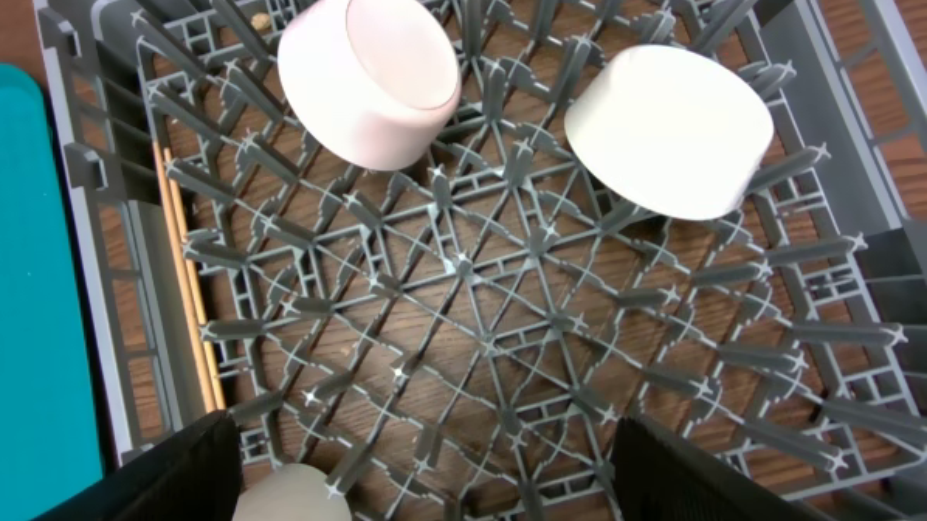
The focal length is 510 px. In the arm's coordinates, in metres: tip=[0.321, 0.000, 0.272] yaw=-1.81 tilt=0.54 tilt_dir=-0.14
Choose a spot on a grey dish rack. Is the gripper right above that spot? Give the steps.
Grey dish rack: pixel (447, 289)
Where the gripper would land: (450, 345)
Error right in the image ≈ -0.003 m
Error up in the image ≈ 0.041 m
Image right, in the arm's axes = (cos(yaw), sin(yaw)) = (cos(-1.81), sin(-1.81)) = (-0.237, -0.972)
Image up, in the arm's axes = (-sin(yaw), cos(yaw)) = (0.972, -0.237)
Move = error right * image right + error up * image up = -0.003 * (-0.237, -0.972) + 0.041 * (0.972, -0.237) = (0.041, -0.007) m
Target = tip + move = (0.321, 0.000) + (0.041, -0.007) = (0.362, -0.007) m
Length of the move = sqrt(0.041^2 + (-0.007)^2) = 0.042 m
Lined up (within 0.02 m)? 0.042 >= 0.02, so no
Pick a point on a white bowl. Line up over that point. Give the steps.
White bowl: pixel (671, 131)
Where the gripper would land: (450, 345)
Error right in the image ≈ 0.120 m
Error up in the image ≈ 0.122 m
Image right, in the arm's axes = (cos(yaw), sin(yaw)) = (cos(-1.81), sin(-1.81)) = (-0.237, -0.972)
Image up, in the arm's axes = (-sin(yaw), cos(yaw)) = (0.972, -0.237)
Move = error right * image right + error up * image up = 0.120 * (-0.237, -0.972) + 0.122 * (0.972, -0.237) = (0.090, -0.146) m
Target = tip + move = (0.321, 0.000) + (0.090, -0.146) = (0.411, -0.146) m
Length of the move = sqrt(0.090^2 + (-0.146)^2) = 0.172 m
Lined up before moving (within 0.02 m)? 0.172 >= 0.02, so no
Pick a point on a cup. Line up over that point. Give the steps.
Cup: pixel (290, 504)
Where the gripper would land: (450, 345)
Error right in the image ≈ -0.091 m
Error up in the image ≈ -0.086 m
Image right, in the arm's axes = (cos(yaw), sin(yaw)) = (cos(-1.81), sin(-1.81)) = (-0.237, -0.972)
Image up, in the arm's axes = (-sin(yaw), cos(yaw)) = (0.972, -0.237)
Move = error right * image right + error up * image up = -0.091 * (-0.237, -0.972) + (-0.086) * (0.972, -0.237) = (-0.062, 0.109) m
Target = tip + move = (0.321, 0.000) + (-0.062, 0.109) = (0.259, 0.109) m
Length of the move = sqrt((-0.062)^2 + 0.109^2) = 0.125 m
Lined up before moving (within 0.02 m)? 0.125 >= 0.02, so no
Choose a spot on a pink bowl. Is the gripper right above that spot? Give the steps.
Pink bowl: pixel (369, 72)
Where the gripper would land: (450, 345)
Error right in the image ≈ -0.043 m
Error up in the image ≈ 0.156 m
Image right, in the arm's axes = (cos(yaw), sin(yaw)) = (cos(-1.81), sin(-1.81)) = (-0.237, -0.972)
Image up, in the arm's axes = (-sin(yaw), cos(yaw)) = (0.972, -0.237)
Move = error right * image right + error up * image up = -0.043 * (-0.237, -0.972) + 0.156 * (0.972, -0.237) = (0.162, 0.005) m
Target = tip + move = (0.321, 0.000) + (0.162, 0.005) = (0.483, 0.005) m
Length of the move = sqrt(0.162^2 + 0.005^2) = 0.162 m
Lined up (within 0.02 m)? 0.162 >= 0.02, so no
